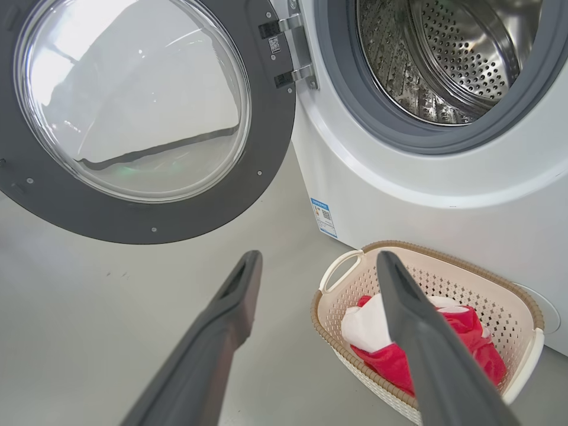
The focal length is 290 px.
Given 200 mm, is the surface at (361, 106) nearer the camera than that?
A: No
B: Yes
A: No
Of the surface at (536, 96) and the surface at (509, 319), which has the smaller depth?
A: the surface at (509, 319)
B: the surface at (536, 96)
B: the surface at (536, 96)
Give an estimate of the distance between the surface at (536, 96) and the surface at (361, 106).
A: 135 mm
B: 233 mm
B: 233 mm
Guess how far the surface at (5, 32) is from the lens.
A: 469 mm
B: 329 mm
B: 329 mm
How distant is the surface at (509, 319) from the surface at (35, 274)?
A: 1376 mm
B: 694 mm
A: 1376 mm
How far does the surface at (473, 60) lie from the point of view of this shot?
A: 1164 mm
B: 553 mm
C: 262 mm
B: 553 mm
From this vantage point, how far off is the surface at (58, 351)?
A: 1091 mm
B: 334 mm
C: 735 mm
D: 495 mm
C: 735 mm
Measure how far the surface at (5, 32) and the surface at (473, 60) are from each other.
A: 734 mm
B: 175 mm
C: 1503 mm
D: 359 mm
A: 734 mm
